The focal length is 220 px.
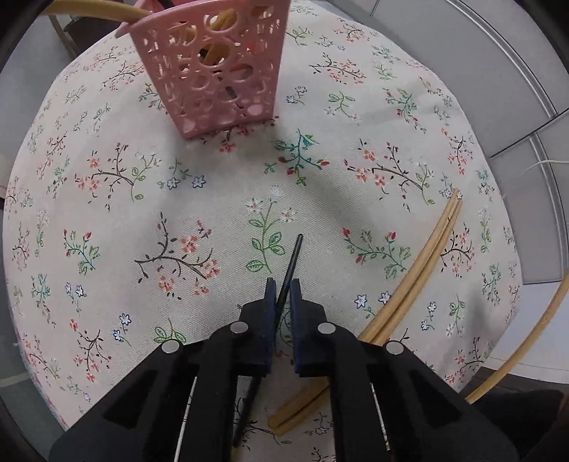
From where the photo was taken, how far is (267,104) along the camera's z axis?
0.421ft

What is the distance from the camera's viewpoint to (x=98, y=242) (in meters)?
0.114

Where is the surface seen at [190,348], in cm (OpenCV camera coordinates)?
(-3.7, 4.5, 7.2)

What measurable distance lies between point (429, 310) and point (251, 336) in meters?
0.136

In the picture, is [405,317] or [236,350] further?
[405,317]

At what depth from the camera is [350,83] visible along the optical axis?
0.528 ft

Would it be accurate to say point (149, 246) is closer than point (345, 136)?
Yes

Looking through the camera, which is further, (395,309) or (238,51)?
(395,309)

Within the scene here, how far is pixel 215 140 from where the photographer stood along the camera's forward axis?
138 millimetres

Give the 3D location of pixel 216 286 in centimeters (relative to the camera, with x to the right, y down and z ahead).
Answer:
(-4.0, 3.1, 12.1)

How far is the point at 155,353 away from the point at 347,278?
11.2 cm

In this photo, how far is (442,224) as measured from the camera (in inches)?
5.73

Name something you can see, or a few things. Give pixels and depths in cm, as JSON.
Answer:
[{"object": "floral tablecloth", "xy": [142, 199], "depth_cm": 12.4}, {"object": "pink perforated plastic holder", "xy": [217, 68], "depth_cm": 8.4}, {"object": "slim black chopstick", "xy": [291, 265], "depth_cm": 12.8}]

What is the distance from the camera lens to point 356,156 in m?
0.146

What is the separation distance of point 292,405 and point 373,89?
10.48 inches

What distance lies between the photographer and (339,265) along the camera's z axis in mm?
132

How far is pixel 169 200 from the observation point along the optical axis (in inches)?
4.97

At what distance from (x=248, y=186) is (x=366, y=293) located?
10.1cm
